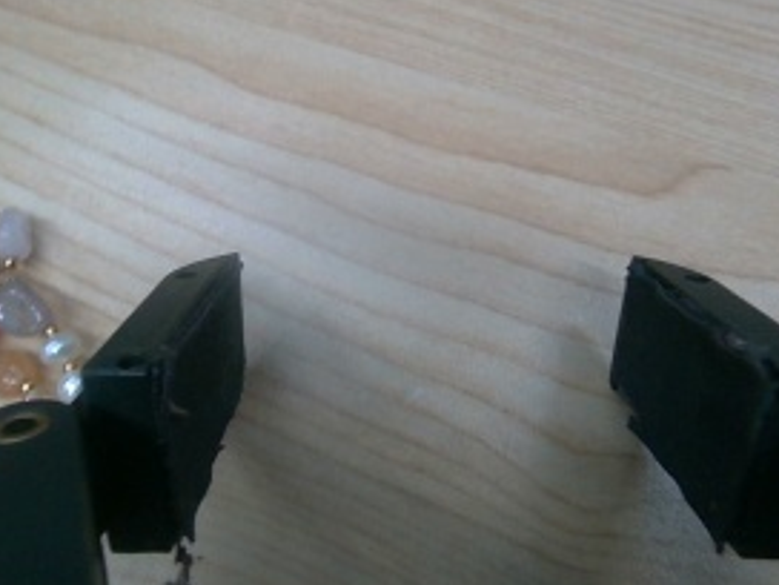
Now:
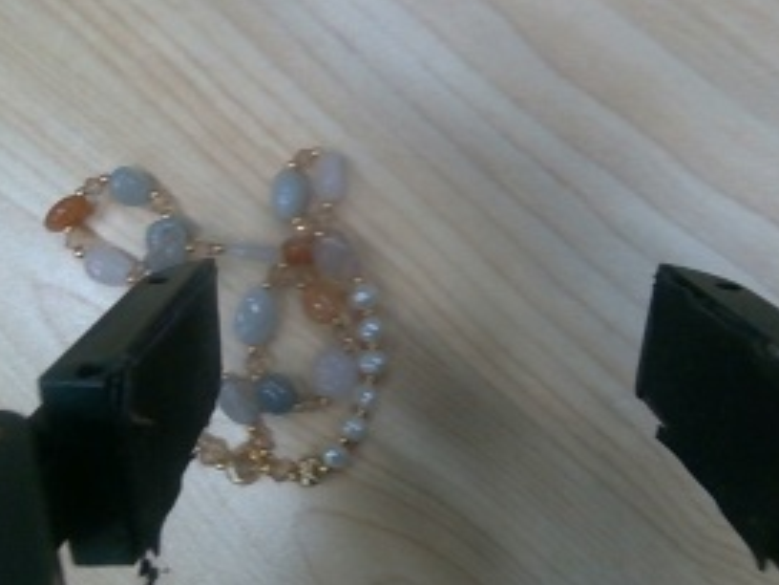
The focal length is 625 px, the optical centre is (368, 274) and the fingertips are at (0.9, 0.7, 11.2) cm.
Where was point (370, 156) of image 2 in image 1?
[69, 211]
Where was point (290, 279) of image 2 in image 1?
out of view
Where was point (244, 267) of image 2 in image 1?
out of view
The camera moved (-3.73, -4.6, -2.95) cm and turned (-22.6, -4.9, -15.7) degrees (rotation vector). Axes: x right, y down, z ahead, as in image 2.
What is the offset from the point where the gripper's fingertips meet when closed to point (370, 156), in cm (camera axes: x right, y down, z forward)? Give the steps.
Match in image 1: (69, 211)
Lens distortion: small
Corrected for the turn = (69, 211) rotated by (22.6, 4.9, 15.7) degrees = (159, -139)
Shift in y = -139 - 156 = -295 px
Pixels from centre = -139 - 274 = -413 px
Depth = (focal length * move down - pixels from centre * move ahead) / shift = (625 * (-4.6) - (-413) * (-2.95)) / (-295) = (-2875 - 1218.35) / (-295) = -4093.35 / (-295) = 13.9 cm
Right of the camera = (x - centre x) * depth / focal length = (370 - 368) * 13.9 / 625 = 0.0 cm
Down from the camera = (y - centre y) * depth / focal length = (156 - 274) * 13.9 / 625 = -2.6 cm
From the fingertips = (right, down, depth) - fingertips = (0.0, -2.6, 13.9) - (0.9, 0.7, 11.2) = (-0.9, -3.3, 2.7) cm
Between the fingers? no
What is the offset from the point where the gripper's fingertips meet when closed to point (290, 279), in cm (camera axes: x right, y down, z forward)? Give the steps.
Match in image 1: out of view, so can't triangulate
Depth: about 13.4 cm
Right of the camera = (x - centre x) * depth / focal length = (290 - 368) * 13.4 / 625 = -1.7 cm
Down from the camera = (y - centre y) * depth / focal length = (279 - 274) * 13.4 / 625 = 0.1 cm
From the fingertips = (right, down, depth) - fingertips = (-1.7, 0.1, 13.4) - (0.9, 0.7, 11.2) = (-2.6, -0.6, 2.2) cm
Between the fingers? no
